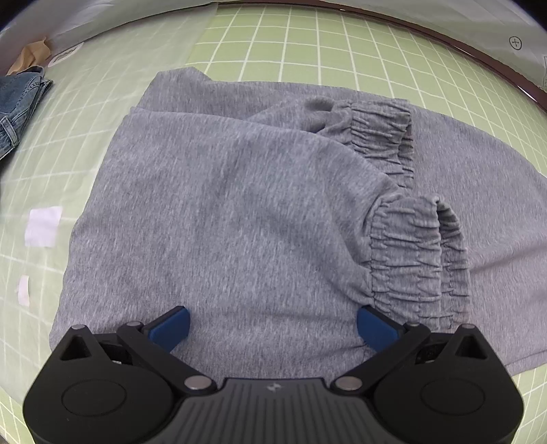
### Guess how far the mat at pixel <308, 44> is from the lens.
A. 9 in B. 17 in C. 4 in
A. 9 in

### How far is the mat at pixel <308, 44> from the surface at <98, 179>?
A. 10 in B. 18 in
A. 10 in

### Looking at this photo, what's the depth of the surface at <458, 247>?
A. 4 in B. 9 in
A. 4 in

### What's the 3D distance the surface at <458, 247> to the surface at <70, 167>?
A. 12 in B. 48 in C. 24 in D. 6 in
A. 12 in

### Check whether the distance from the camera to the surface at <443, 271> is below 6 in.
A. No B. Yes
B. Yes

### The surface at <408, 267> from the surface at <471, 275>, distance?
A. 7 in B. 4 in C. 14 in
B. 4 in

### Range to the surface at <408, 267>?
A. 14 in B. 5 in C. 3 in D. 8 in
B. 5 in

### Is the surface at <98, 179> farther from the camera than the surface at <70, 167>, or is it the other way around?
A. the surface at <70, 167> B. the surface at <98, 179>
A. the surface at <70, 167>

